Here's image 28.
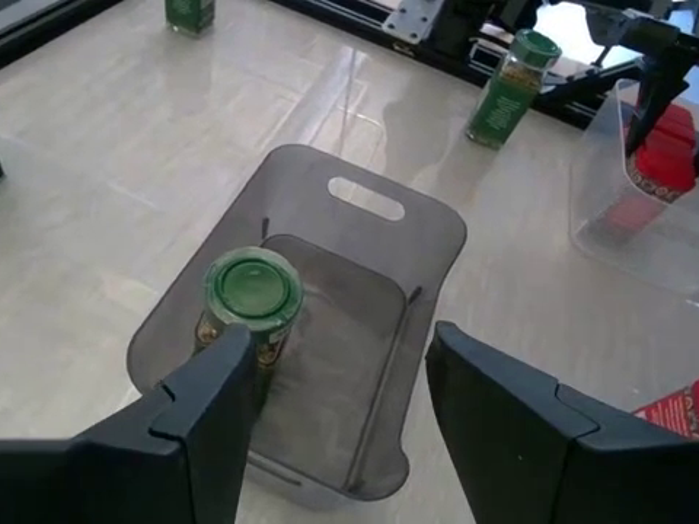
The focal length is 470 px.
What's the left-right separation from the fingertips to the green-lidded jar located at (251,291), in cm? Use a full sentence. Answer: Centering the tool tip on the green-lidded jar located at (251,291) calls for a sideways translation of 3.1 cm to the left.
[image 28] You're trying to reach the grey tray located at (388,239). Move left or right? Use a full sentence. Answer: With the gripper as reference, the grey tray located at (388,239) sits to the right.
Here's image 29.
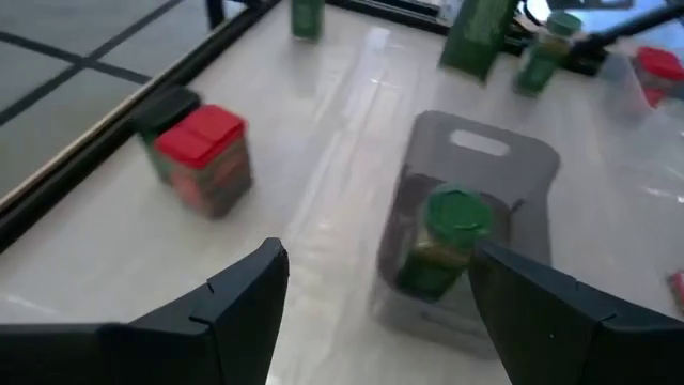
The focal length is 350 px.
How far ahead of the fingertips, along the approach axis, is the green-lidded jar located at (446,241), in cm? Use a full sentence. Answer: Ignoring sideways offset, the green-lidded jar located at (446,241) is ahead of the fingertips along the gripper's pointing direction by 10.2 cm.
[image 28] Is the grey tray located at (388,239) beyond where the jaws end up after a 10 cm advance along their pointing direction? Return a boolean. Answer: True
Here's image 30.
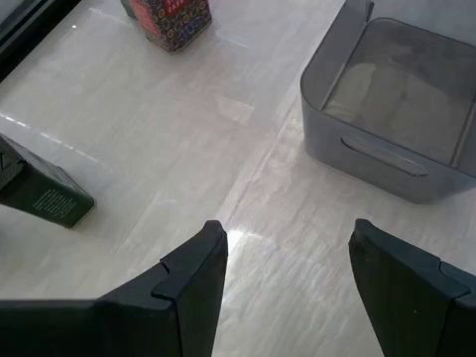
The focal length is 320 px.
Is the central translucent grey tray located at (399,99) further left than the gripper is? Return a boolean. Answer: False
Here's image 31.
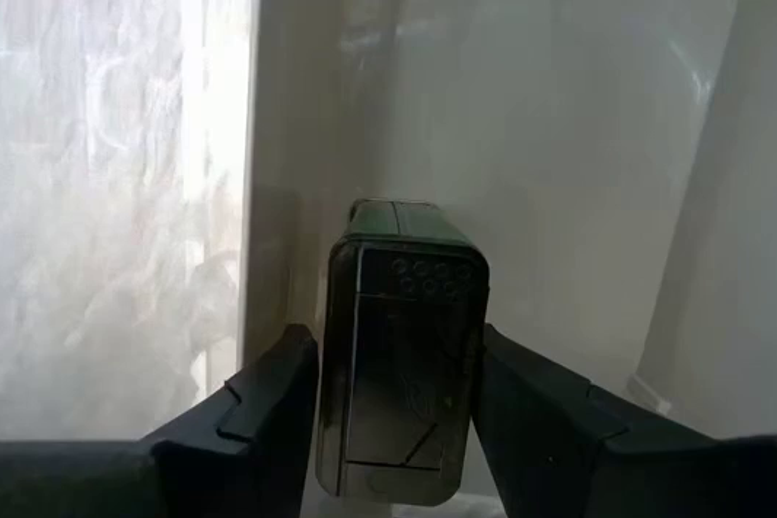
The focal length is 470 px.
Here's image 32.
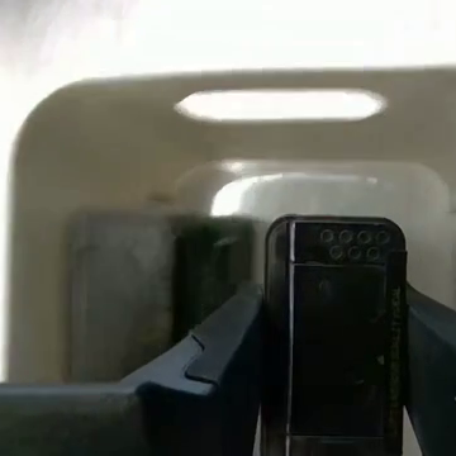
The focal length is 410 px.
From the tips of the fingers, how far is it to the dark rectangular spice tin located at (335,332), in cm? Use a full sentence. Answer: From the end effector fingertips to the dark rectangular spice tin located at (335,332) it is 2.4 cm.
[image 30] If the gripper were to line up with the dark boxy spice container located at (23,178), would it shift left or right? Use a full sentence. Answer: Relative to my fingers, the dark boxy spice container located at (23,178) is on my left.
